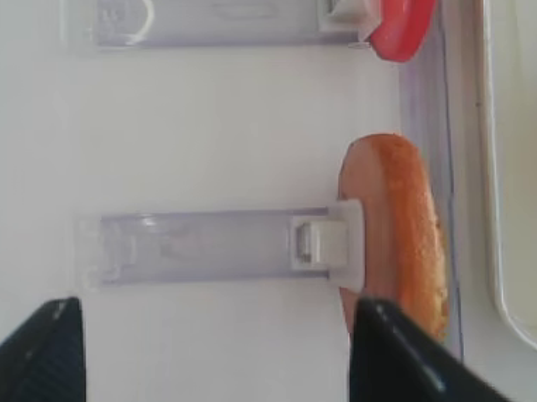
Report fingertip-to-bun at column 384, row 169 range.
Approx. 153 millimeters.

